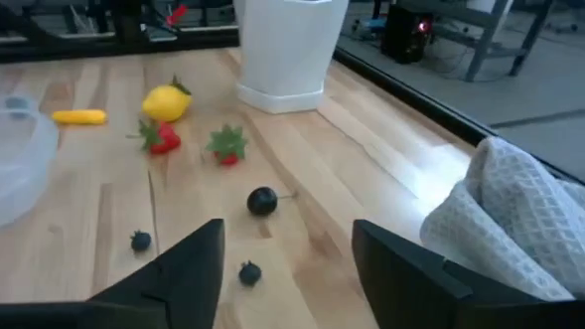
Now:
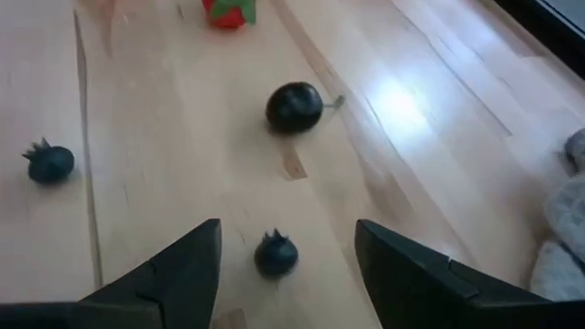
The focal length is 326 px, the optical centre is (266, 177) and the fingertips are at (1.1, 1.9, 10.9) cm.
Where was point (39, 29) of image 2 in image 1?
[131, 181]
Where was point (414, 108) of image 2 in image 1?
[347, 192]
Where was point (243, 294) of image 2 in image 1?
[232, 294]
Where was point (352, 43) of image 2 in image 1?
[310, 159]
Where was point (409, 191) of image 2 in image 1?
[337, 239]
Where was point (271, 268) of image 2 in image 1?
[247, 279]
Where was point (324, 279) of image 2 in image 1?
[279, 286]
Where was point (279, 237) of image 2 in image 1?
[251, 264]
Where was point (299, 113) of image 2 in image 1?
[264, 203]
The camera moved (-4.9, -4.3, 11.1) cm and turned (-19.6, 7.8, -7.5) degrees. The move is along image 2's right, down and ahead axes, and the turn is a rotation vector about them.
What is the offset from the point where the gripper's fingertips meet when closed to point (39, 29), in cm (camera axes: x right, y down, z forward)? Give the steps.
In image 1: (131, 181)
Lens distortion: small
Without the rotation = (131, 181) rotated by (19.6, -7.8, 7.5) degrees = (72, 37)
Shift in x = 72 - 39 = 33 px
Pixels from centre = 72 - 266 = -194 px
Depth = (focal length * move right - pixels from centre * move ahead) / shift = (326 * (-4.9) - (-194) * 11.1) / 33 = (-1597.4 - (-2153.4)) / 33 = 556 / 33 = 16.8 cm
Right of the camera ~ -11.9 cm
Down from the camera ~ -7.7 cm
Offset = (right, down, depth) - fingertips = (-11.9, -7.7, 16.8) - (1.1, 1.9, 10.9) = (-13.0, -9.6, 5.9) cm
Between the fingers? no
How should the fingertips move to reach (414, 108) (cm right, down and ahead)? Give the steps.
In image 1: (347, 192)
Lens distortion: small
Without the rotation = (347, 192) rotated by (19.6, -7.8, 7.5) degrees = (308, 87)
Shift in x = 308 - 414 = -106 px
Pixels from centre = 308 - 266 = 42 px
Depth = (focal length * move right - pixels from centre * move ahead) / shift = (326 * (-4.9) - 42 * 11.1) / (-106) = (-1597.4 - 466.2) / (-106) = -2063.6 / (-106) = 19.5 cm
Right of the camera = (x - centre x) * depth / focal length = (414 - 266) * 19.5 / 326 = 8.9 cm
Down from the camera = (y - centre y) * depth / focal length = (108 - 177) * 19.5 / 326 = -4.1 cm
Offset = (right, down, depth) - fingertips = (8.9, -4.1, 19.5) - (1.1, 1.9, 10.9) = (7.8, -6.0, 8.6) cm
Between the fingers? no
